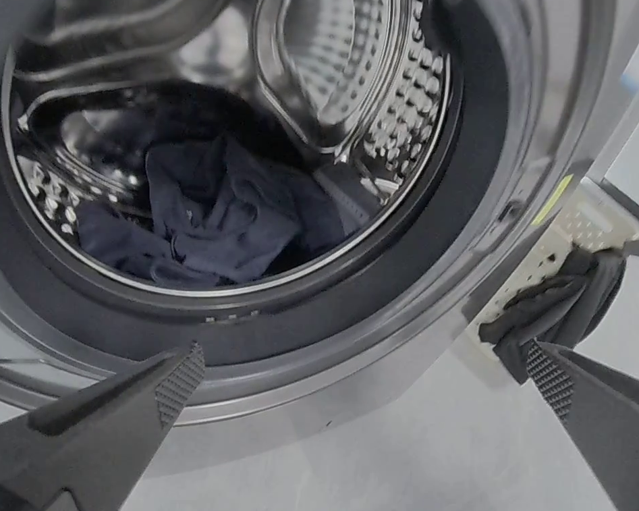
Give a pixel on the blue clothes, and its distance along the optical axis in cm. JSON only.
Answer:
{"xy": [210, 214], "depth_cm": 38.6}

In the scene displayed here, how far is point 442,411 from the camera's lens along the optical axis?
0.64m

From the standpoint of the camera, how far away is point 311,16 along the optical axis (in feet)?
1.15

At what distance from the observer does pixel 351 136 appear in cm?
50.0

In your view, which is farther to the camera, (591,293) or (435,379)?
(435,379)

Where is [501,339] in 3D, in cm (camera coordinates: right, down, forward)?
(34.0, 17.3, 62.6)

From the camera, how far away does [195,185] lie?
0.41 m

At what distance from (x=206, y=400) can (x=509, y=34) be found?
13.39 inches

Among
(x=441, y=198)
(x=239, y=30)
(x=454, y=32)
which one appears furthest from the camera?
(x=239, y=30)

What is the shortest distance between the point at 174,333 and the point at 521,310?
1.839 feet

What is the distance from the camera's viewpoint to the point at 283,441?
50.0 centimetres

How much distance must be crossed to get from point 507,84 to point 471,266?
0.620 feet

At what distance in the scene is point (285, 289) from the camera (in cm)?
33.0

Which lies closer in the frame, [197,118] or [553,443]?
[197,118]

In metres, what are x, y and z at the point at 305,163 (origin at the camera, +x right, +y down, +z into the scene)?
(-0.023, -0.137, 0.516)

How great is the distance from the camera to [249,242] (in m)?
0.38

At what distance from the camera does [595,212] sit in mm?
736

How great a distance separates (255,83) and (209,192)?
0.14m
